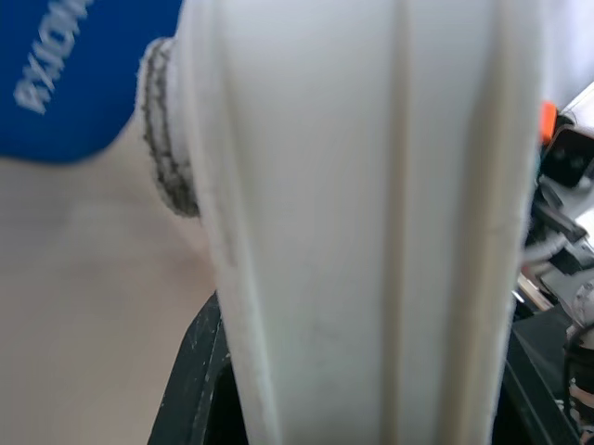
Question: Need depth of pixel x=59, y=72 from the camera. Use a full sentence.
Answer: The distance between the lens and pixel x=59, y=72 is 0.232 meters.

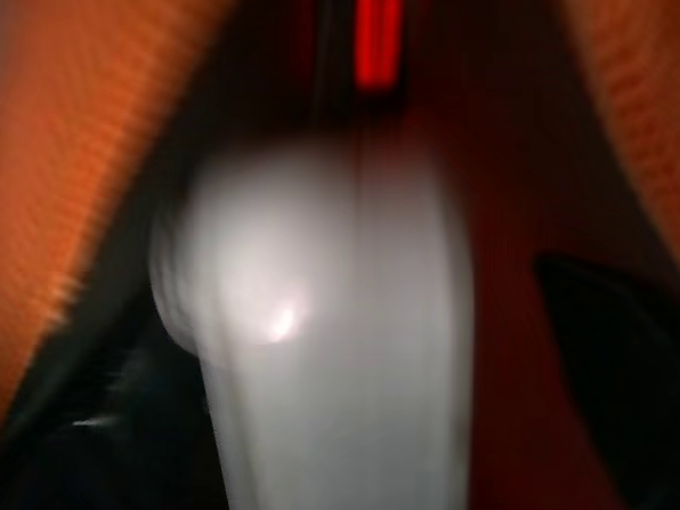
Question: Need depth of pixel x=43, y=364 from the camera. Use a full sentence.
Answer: The distance between the lens and pixel x=43, y=364 is 0.061 meters.

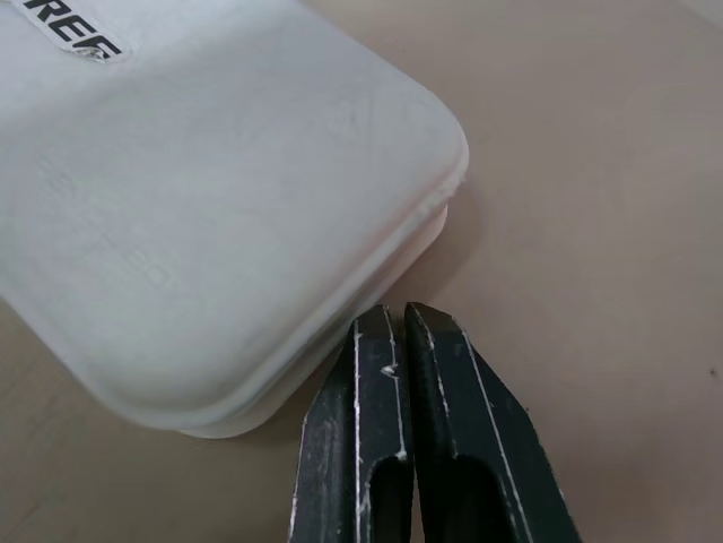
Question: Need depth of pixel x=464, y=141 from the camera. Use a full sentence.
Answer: The distance between the lens and pixel x=464, y=141 is 0.096 meters.

